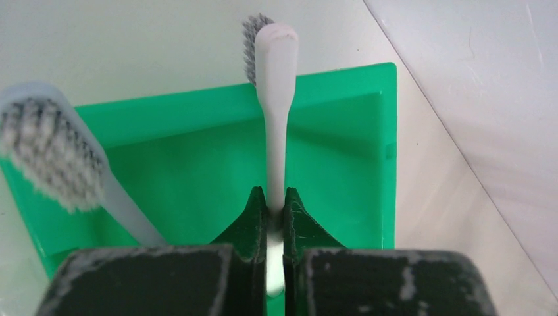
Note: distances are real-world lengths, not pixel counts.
The distance of the spot at pixel <498, 55> from the spot at pixel <231, 41> is about 6.1 inches.
Of the spot at pixel <396, 256> and the spot at pixel <72, 26>, the one in front from the camera's view is the spot at pixel <396, 256>.
Along the camera's viewing axis, the spot at pixel <508, 208> is 13.0 inches out.
The spot at pixel <187, 209> is at a depth of 6.1 inches.
Of the spot at pixel <14, 215> and the spot at pixel <498, 55>, the camera is closer to the spot at pixel <14, 215>.
From the viewpoint of this photo, the spot at pixel <231, 41> is 5.9 inches away.
